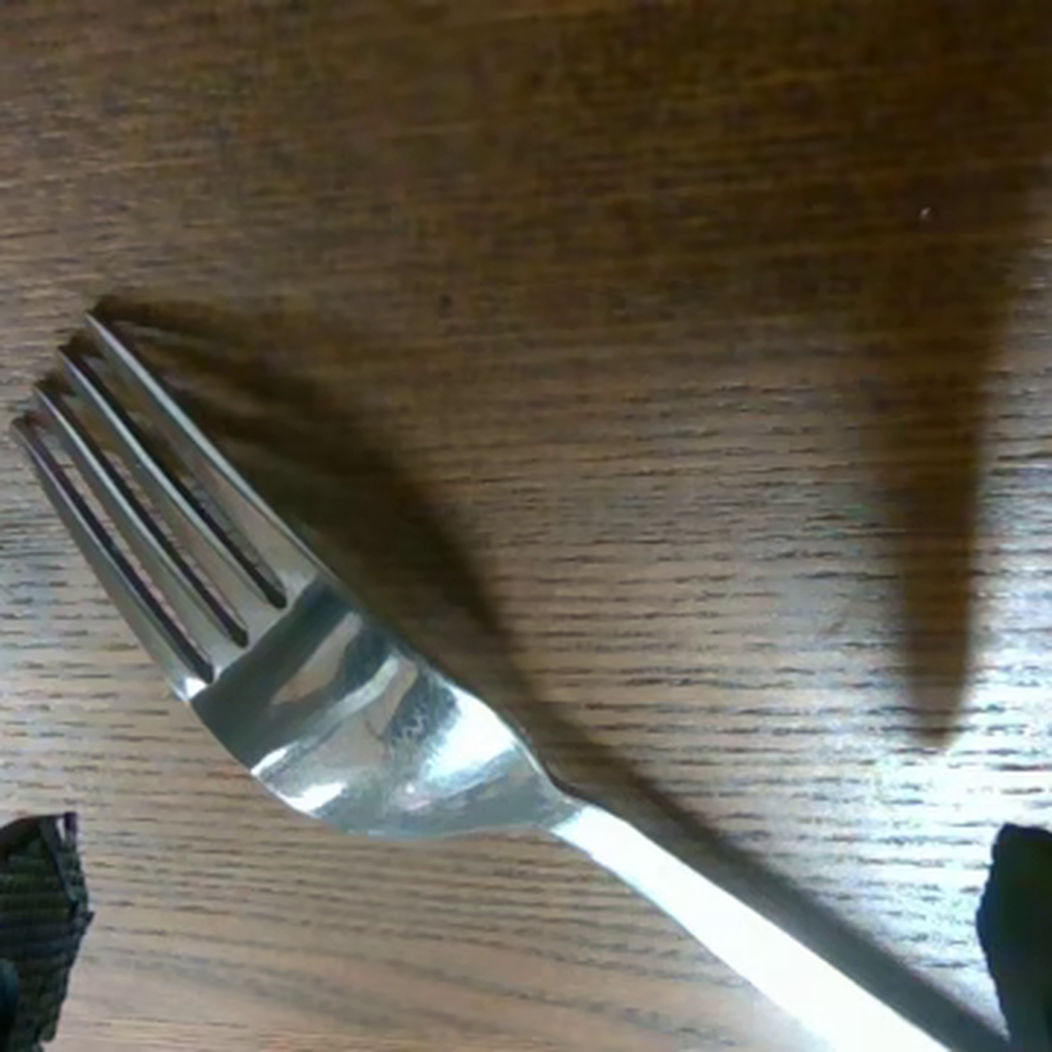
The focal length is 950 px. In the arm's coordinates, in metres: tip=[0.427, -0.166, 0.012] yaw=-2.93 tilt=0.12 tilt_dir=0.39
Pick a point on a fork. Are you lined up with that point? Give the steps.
Fork: pixel (346, 720)
Spot straight below the gripper: (538, 768)
Gap right in the image ≈ -0.021 m
Gap up in the image ≈ 0.008 m
Image right, in the arm's axes = (cos(yaw), sin(yaw)) = (cos(-2.93), sin(-2.93)) = (-0.978, -0.210)
Image up, in the arm's axes = (-sin(yaw), cos(yaw)) = (0.210, -0.978)
Move = gap right × image right + gap up × image up = -0.021 × (-0.978, -0.210) + 0.008 × (0.210, -0.978) = (0.022, -0.003) m
New position = tip + move = (0.427, -0.166) + (0.022, -0.003) = (0.449, -0.169) m
Distance to move = √(0.022² + (-0.003)²) = 0.022 m
Lined up (within 0.02 m)? 0.022 ≥ 0.02, so no
